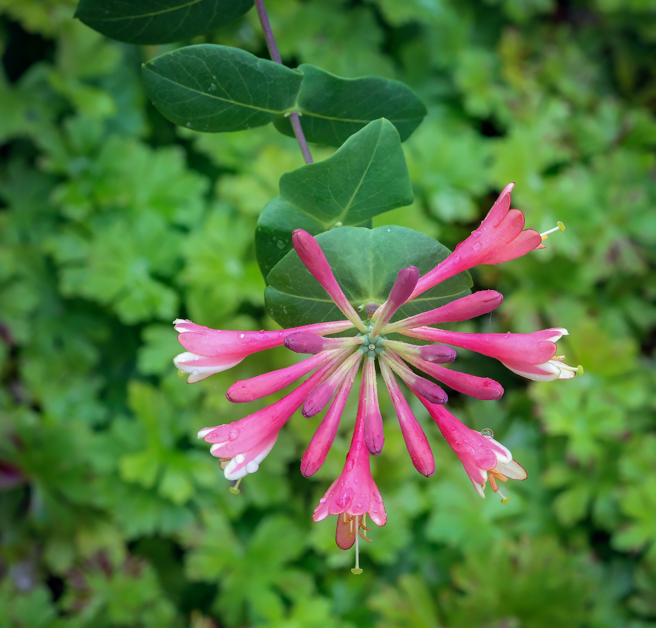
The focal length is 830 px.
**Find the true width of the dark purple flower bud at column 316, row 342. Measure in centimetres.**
About 0.4 cm

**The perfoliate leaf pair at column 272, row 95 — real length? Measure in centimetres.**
About 7.6 cm

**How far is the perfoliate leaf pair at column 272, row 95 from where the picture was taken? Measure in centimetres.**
About 22.5 cm

